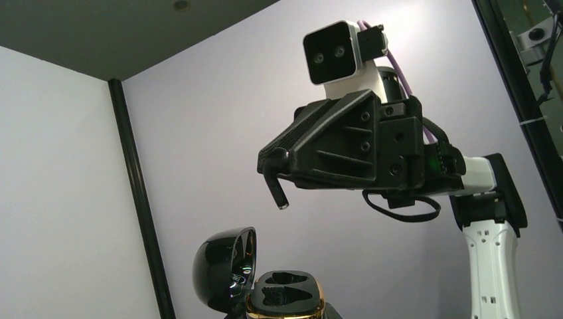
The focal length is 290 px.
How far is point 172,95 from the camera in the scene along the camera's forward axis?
2.871 feet

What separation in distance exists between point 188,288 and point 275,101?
0.589m

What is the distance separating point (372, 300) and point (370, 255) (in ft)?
0.342

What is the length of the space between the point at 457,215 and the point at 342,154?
408mm

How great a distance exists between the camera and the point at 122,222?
816 millimetres

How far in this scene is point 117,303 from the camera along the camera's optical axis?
0.728 meters

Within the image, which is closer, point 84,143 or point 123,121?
point 84,143

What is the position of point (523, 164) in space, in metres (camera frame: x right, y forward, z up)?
(0.495, 0.590, -0.005)

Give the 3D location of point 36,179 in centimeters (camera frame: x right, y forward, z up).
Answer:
(-55.6, 64.1, -4.0)

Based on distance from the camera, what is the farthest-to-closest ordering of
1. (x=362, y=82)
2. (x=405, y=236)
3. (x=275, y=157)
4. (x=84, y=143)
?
(x=84, y=143) > (x=405, y=236) > (x=362, y=82) > (x=275, y=157)

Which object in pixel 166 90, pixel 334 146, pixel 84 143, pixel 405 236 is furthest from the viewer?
pixel 166 90

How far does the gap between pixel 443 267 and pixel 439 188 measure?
43.3 centimetres

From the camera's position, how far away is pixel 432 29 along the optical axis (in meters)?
0.649

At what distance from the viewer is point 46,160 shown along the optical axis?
0.674 metres

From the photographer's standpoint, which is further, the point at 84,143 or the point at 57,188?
the point at 84,143

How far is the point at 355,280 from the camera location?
691 mm

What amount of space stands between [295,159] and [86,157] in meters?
0.823

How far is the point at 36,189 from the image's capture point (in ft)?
2.083

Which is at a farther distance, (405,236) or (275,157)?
(405,236)

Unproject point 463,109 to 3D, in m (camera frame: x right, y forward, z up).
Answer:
(0.393, 0.626, 0.115)

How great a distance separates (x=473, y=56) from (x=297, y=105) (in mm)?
408

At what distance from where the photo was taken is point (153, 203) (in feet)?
2.894

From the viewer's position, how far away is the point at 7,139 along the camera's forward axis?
0.614 metres
